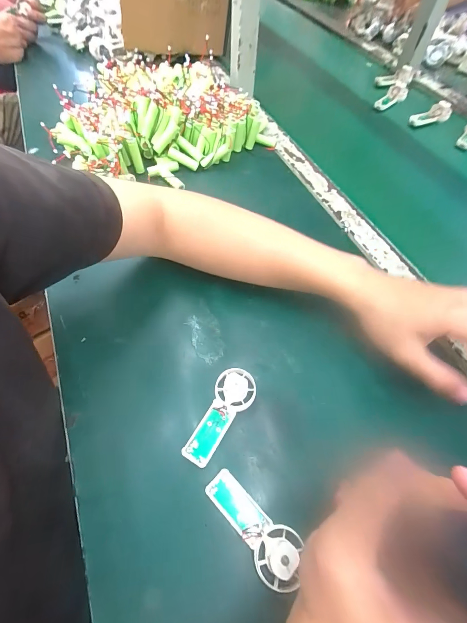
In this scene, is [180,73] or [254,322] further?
[180,73]

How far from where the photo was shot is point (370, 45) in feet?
2.81

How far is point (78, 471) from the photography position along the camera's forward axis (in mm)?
268

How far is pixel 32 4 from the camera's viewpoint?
0.69 metres

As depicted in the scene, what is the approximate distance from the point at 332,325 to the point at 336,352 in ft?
0.10

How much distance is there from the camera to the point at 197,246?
325 millimetres

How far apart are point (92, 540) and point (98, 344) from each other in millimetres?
174

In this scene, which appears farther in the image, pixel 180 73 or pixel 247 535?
pixel 180 73

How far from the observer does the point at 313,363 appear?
1.026 feet

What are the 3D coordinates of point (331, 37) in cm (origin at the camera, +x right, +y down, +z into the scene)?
(28.9, -81.0, 90.2)

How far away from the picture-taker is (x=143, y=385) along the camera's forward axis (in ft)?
1.02

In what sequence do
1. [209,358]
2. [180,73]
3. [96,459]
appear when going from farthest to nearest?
[180,73], [209,358], [96,459]

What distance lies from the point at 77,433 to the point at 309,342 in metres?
0.24

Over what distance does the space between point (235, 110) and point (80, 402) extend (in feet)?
1.58

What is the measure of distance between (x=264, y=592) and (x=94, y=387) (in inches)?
8.90

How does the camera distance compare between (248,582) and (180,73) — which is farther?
(180,73)

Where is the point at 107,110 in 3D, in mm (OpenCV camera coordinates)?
(-198, -316, 478)

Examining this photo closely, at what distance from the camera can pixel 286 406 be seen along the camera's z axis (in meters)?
0.30

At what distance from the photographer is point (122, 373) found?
0.32 m

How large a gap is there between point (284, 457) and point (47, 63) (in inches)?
39.09

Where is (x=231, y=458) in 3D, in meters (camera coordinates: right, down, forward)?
(-0.002, 0.134, 0.277)

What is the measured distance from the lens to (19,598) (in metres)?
0.26

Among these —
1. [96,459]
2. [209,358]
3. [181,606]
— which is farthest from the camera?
[209,358]
